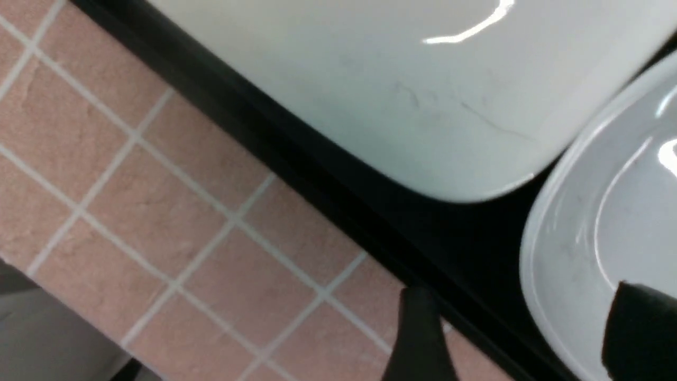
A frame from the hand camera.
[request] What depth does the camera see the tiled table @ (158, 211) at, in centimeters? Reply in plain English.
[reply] The camera is separated from the tiled table @ (158, 211) by 19.0 centimeters.
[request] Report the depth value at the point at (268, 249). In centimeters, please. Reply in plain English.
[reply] The range from the camera to the point at (268, 249) is 19.3 centimeters.
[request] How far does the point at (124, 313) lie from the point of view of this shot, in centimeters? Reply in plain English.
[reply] The point at (124, 313) sits 20.2 centimeters from the camera.
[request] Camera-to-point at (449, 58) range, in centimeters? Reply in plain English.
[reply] The estimated depth of the point at (449, 58) from the camera is 16.2 centimeters.
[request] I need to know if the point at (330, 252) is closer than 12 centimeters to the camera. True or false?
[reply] false
